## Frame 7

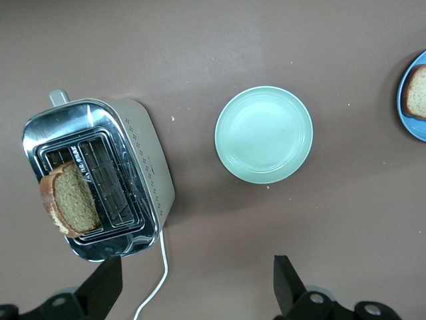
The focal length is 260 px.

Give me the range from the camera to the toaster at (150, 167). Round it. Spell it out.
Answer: forty-two centimetres
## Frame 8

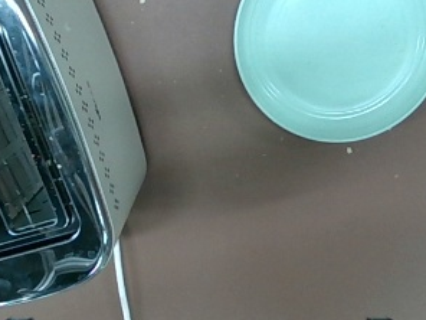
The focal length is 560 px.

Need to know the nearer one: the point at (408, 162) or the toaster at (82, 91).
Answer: the toaster at (82, 91)
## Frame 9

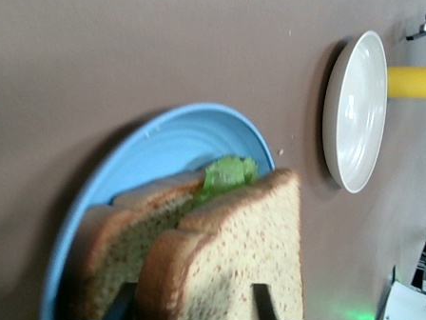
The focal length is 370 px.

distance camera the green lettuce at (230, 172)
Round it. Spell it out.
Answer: twenty-four centimetres
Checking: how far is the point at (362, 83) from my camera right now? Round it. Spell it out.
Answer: forty-nine centimetres
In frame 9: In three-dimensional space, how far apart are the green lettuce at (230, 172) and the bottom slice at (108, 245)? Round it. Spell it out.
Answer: ten centimetres
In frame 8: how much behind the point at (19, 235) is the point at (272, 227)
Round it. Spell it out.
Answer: nineteen centimetres
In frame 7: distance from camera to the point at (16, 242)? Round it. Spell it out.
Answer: sixty-one centimetres
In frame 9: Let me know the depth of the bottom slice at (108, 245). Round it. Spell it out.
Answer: seventeen centimetres
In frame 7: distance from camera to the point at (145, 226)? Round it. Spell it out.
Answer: forty centimetres
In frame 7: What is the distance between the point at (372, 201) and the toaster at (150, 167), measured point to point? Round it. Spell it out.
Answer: forty-nine centimetres
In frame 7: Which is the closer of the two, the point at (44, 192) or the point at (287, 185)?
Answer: the point at (44, 192)
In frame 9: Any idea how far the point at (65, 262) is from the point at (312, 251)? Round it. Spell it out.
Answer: thirty-five centimetres
